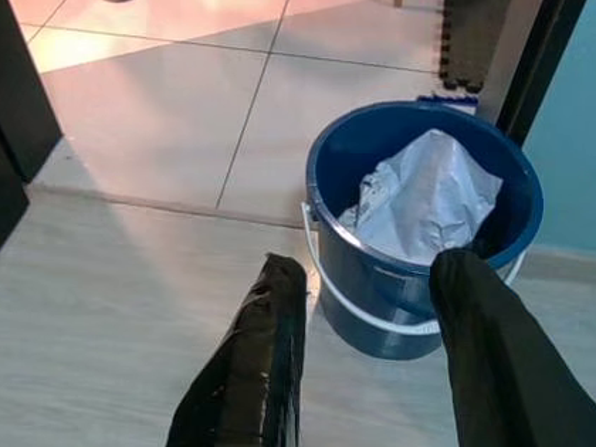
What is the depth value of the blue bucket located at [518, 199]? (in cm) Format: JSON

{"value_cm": 73.9}

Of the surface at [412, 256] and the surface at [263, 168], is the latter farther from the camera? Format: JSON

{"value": true}

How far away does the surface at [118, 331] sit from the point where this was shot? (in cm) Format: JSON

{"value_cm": 88.1}

